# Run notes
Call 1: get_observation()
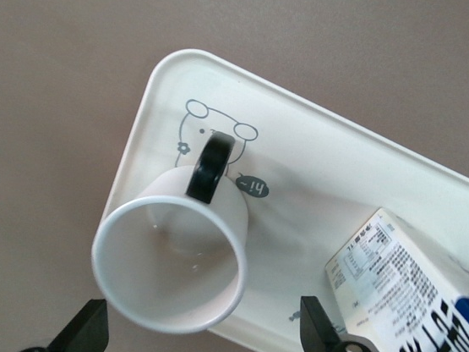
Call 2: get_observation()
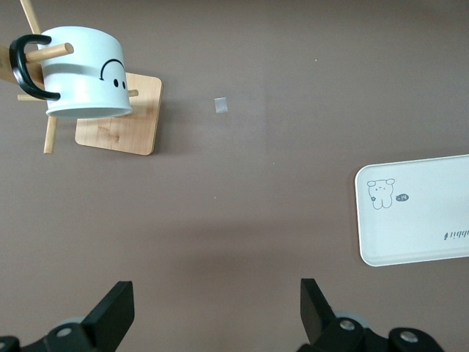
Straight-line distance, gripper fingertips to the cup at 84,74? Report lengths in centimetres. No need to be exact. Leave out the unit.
27
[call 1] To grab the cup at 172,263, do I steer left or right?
left
